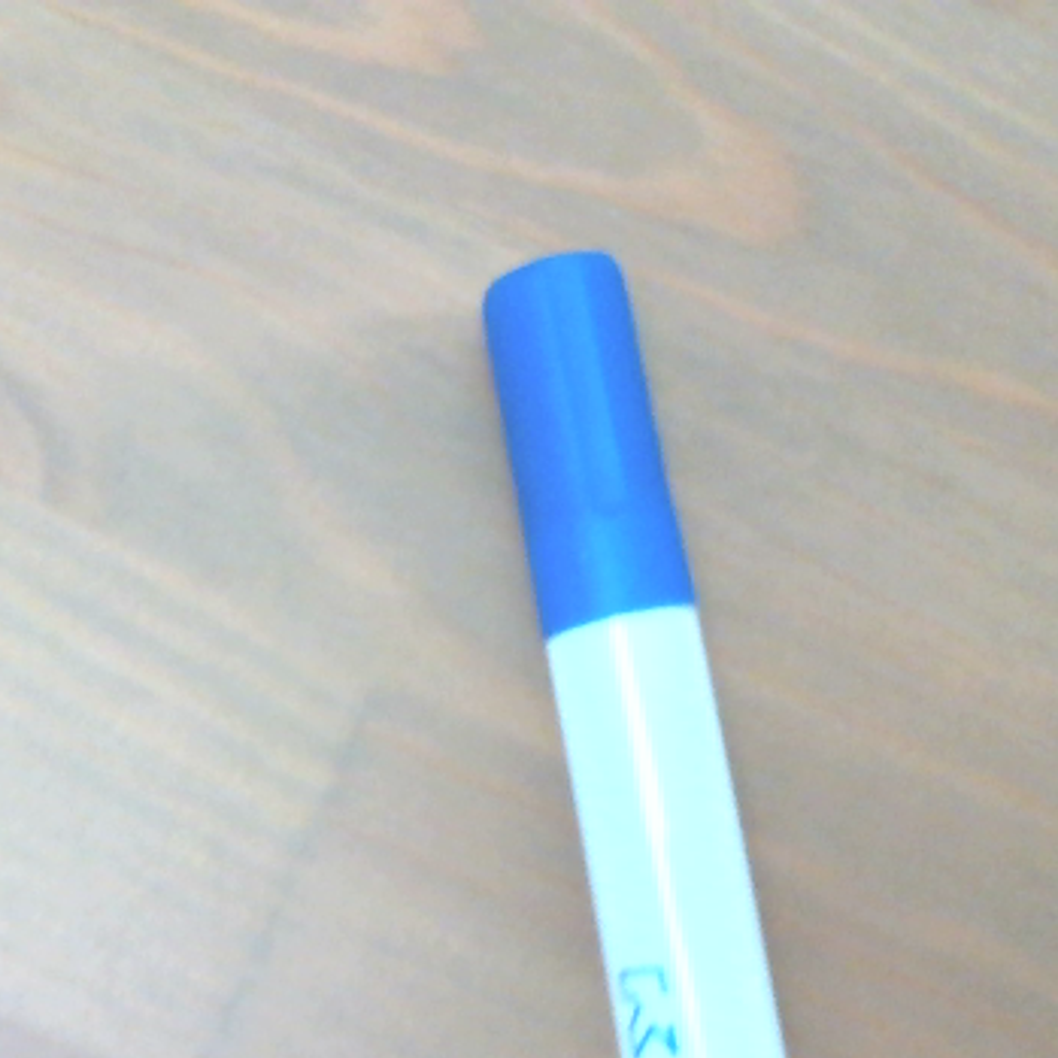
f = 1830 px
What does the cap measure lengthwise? Somewhere around 3.6cm.
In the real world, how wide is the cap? 1.4cm, roughly.
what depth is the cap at Approximately 17.5cm.
